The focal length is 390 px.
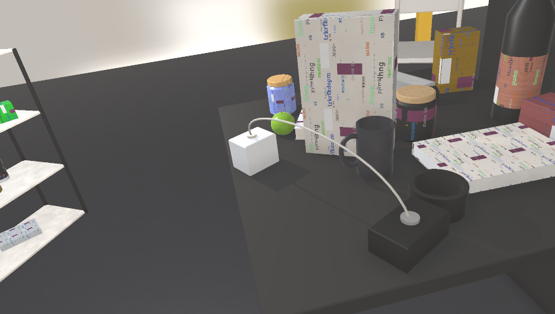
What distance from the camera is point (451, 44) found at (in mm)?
1020

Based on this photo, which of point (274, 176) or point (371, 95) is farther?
point (274, 176)

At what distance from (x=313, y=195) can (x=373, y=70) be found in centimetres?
26.1

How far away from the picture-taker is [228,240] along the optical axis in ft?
5.814

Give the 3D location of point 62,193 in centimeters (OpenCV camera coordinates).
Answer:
(-128.9, 21.8, 232.7)

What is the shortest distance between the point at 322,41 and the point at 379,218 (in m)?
0.345

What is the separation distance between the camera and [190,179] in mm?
2290

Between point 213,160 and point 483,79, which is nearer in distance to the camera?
point 483,79

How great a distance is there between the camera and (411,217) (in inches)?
22.23

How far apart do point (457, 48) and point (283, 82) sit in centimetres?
47.0

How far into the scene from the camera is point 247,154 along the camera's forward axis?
2.598 ft

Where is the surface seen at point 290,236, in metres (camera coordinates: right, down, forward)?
(0.022, 0.131, 0.638)

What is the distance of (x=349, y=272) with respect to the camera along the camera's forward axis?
1.822 feet

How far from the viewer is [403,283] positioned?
527 mm

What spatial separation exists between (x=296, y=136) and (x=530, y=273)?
98.4 cm

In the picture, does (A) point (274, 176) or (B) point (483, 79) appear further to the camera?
(B) point (483, 79)

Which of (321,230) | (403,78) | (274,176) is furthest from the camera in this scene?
(403,78)

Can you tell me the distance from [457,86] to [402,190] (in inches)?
20.50

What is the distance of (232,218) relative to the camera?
1915 millimetres

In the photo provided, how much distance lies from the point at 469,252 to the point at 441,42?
66.3 centimetres

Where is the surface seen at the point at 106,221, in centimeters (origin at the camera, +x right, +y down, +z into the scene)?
(-89.0, 33.5, 201.8)

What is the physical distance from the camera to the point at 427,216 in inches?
22.42

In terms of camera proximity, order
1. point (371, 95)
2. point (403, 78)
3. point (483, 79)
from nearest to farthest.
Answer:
1. point (371, 95)
2. point (403, 78)
3. point (483, 79)
